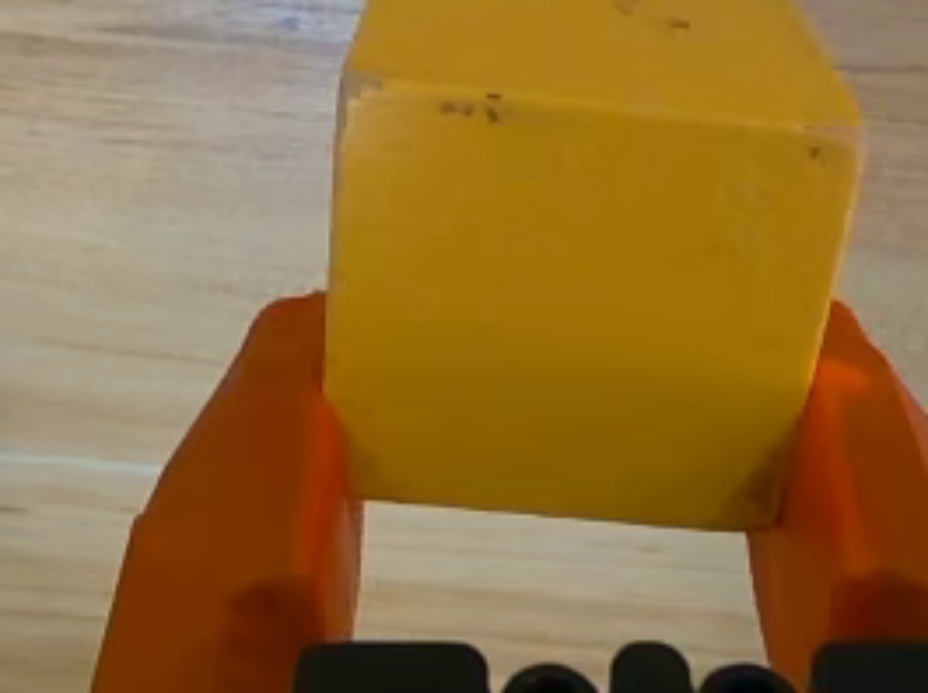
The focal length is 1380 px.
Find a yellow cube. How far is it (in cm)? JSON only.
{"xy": [600, 166], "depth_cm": 11.2}
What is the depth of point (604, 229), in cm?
11.5
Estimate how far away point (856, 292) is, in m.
0.266
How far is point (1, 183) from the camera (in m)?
0.255
